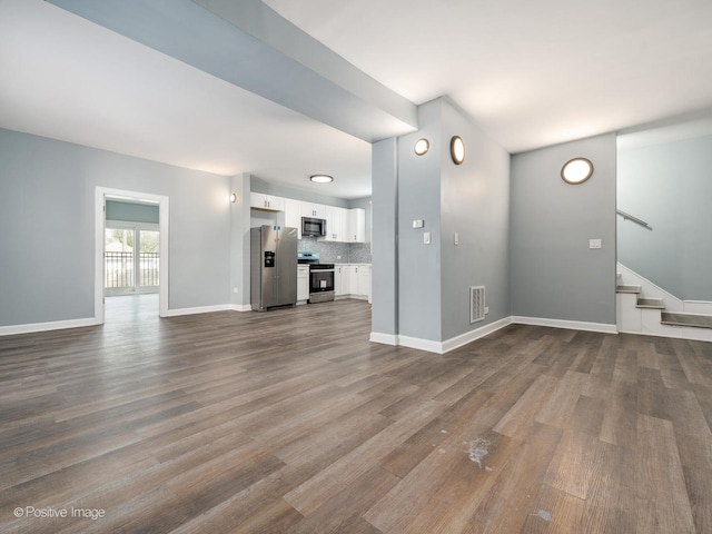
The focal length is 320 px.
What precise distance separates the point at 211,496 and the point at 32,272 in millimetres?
4851

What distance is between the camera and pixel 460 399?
6.96 feet

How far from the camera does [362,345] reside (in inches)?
139

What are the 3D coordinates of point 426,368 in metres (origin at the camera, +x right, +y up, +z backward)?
(0.61, -0.88, -2.75)

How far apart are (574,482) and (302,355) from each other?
2.34 metres

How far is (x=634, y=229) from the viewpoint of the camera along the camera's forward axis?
4.86 metres

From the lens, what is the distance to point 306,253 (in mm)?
7633

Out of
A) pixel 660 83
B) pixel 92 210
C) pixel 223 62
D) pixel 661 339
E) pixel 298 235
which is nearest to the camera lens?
pixel 223 62

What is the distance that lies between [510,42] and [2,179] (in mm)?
5908

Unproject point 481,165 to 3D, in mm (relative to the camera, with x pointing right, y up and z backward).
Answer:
(1589, 1292, -4020)

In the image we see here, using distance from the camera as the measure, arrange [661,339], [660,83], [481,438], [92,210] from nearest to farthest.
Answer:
[481,438] → [660,83] → [661,339] → [92,210]

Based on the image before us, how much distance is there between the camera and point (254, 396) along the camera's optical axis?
218cm

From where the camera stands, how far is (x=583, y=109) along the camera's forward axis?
3.48 meters

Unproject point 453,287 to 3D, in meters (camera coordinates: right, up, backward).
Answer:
(1.05, -0.22, -3.42)

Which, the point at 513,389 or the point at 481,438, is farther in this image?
the point at 513,389

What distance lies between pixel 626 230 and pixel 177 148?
6982 millimetres

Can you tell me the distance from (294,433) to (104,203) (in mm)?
5055

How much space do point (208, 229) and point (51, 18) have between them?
4.03 meters

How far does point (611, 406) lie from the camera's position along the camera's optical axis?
6.62ft

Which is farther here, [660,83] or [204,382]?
[660,83]

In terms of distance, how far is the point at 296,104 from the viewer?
277 cm

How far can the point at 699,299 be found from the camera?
14.2 feet
